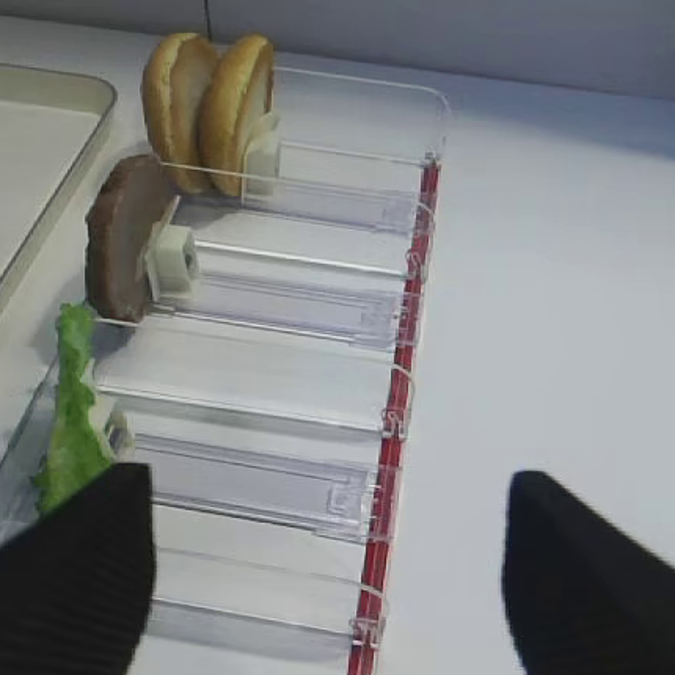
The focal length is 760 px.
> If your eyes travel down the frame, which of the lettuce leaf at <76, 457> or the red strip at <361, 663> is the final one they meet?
The red strip
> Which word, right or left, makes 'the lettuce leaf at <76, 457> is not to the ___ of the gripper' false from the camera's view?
Left
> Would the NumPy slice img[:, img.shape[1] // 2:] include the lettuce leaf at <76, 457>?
No
